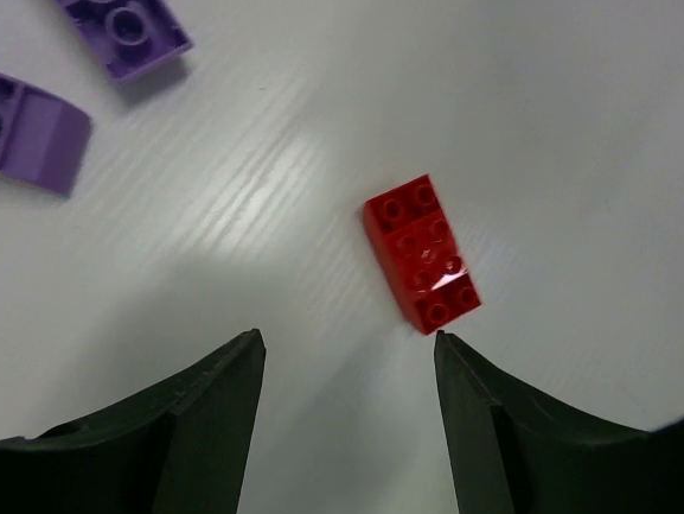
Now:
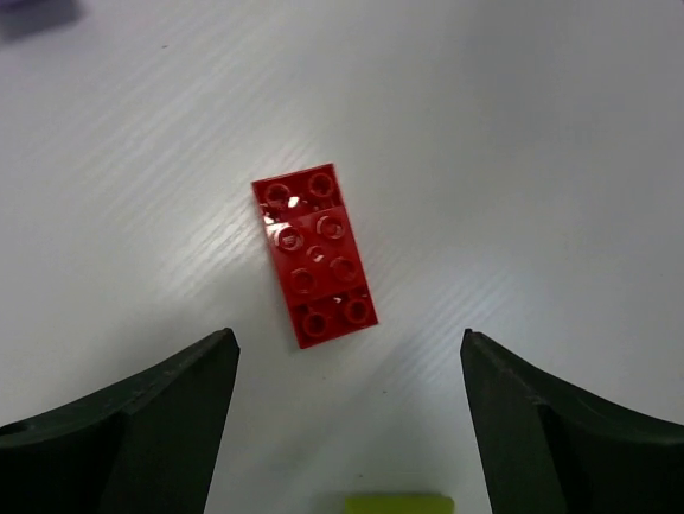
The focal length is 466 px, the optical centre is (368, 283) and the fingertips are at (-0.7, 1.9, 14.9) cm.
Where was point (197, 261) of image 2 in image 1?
[328, 274]
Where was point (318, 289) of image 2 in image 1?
[434, 284]
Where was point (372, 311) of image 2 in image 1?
[477, 295]
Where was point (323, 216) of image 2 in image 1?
[432, 222]
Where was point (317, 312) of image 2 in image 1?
[436, 303]
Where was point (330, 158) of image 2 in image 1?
[425, 170]
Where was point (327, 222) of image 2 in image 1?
[435, 226]
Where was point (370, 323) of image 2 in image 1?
[477, 305]
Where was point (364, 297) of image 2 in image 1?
[470, 284]
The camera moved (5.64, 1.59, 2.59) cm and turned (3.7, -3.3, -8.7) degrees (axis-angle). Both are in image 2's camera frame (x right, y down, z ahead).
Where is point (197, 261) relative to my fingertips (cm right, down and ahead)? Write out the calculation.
In image 1: (328, 274)
Lens distortion: small
With the camera's turn undone = (328, 274) rotated by (-3.7, 3.3, 8.7) degrees = (354, 300)
Parallax in x = 354 - 197 = 157 px
Pixels from centre = 354 - 368 = -14 px
Depth = (focal length * move right - pixels from centre * move ahead) / parallax = (466 * 5.64 - (-14) * 2.59) / 157 = (2628.24 - (-36.26)) / 157 = 2664.5 / 157 = 17.0 cm
Right of the camera = (x - centre x) * depth / focal length = (197 - 368) * 17.0 / 466 = -6.2 cm
Down from the camera = (y - centre y) * depth / focal length = (261 - 283) * 17.0 / 466 = -0.8 cm
From the fingertips = (right, down, depth) - fingertips = (-6.2, -0.8, 17.0) - (-0.7, 1.9, 14.9) = (-5.5, -2.7, 2.1) cm
Between the fingers? no
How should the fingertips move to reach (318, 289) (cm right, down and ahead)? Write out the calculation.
In image 1: (434, 284)
Lens distortion: small
With the camera's turn undone = (434, 284) rotated by (-3.7, 3.3, 8.7) degrees = (459, 326)
Parallax in x = 459 - 318 = 141 px
Pixels from centre = 459 - 368 = 91 px
Depth = (focal length * move right - pixels from centre * move ahead) / parallax = (466 * 5.64 - 91 * 2.59) / 141 = (2628.24 - 235.69) / 141 = 2392.55 / 141 = 17.0 cm
Right of the camera = (x - centre x) * depth / focal length = (318 - 368) * 17.0 / 466 = -1.8 cm
Down from the camera = (y - centre y) * depth / focal length = (289 - 283) * 17.0 / 466 = 0.2 cm
From the fingertips = (right, down, depth) - fingertips = (-1.8, 0.2, 17.0) - (-0.7, 1.9, 14.9) = (-1.1, -1.7, 2.1) cm
Between the fingers? no
